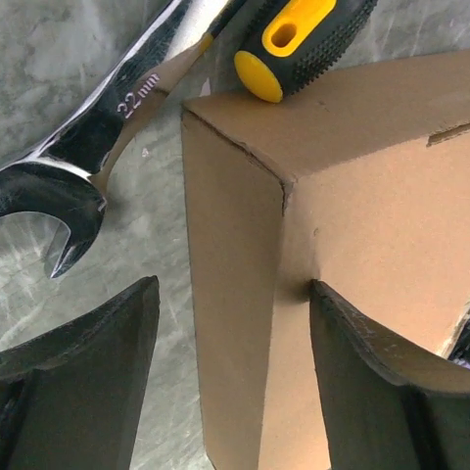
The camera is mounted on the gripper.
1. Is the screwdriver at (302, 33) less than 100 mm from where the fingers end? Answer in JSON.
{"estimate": true}
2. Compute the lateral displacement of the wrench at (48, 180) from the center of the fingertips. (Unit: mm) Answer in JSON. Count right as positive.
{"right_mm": -55}
